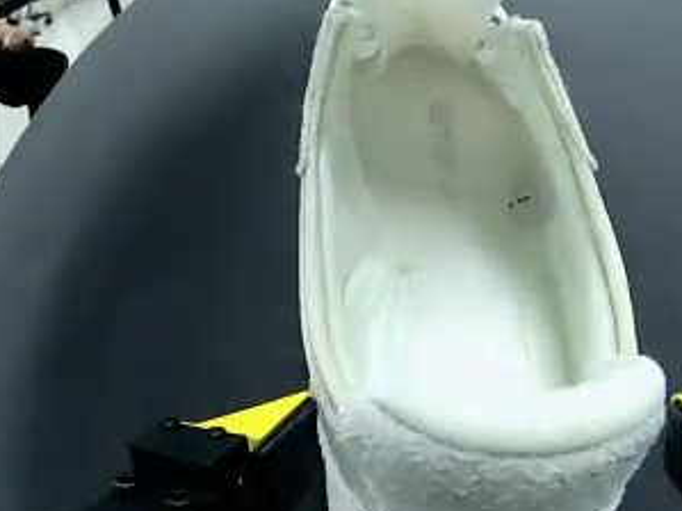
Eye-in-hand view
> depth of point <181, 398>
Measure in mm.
about 189 mm
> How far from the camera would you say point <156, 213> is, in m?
about 0.258 m
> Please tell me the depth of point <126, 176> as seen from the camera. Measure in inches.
about 11.2 in
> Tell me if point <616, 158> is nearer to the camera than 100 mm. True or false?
false
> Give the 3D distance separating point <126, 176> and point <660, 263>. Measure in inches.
about 12.1 in
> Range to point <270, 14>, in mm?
about 402 mm
